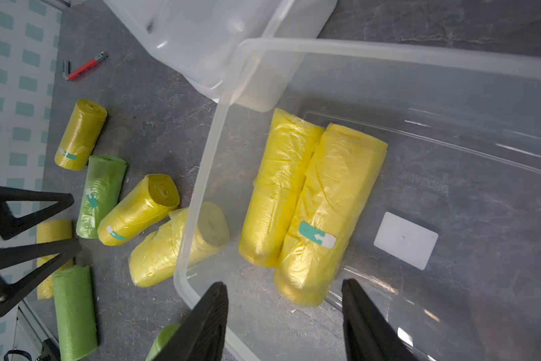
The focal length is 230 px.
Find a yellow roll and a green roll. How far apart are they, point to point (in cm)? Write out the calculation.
Yellow roll: pixel (87, 119), depth ≈ 41.0 cm
Green roll: pixel (71, 281), depth ≈ 40.7 cm
Difference across the image ≈ 27.5 cm
Depth difference = 41.0 - 40.7 = 0.3 cm
Total distance = √(difference across the image² + depth difference²) = √(27.5² + 0.3²) = 27.5 cm
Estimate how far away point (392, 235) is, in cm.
19.4
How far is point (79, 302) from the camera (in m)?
0.407
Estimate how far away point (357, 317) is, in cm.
7.3
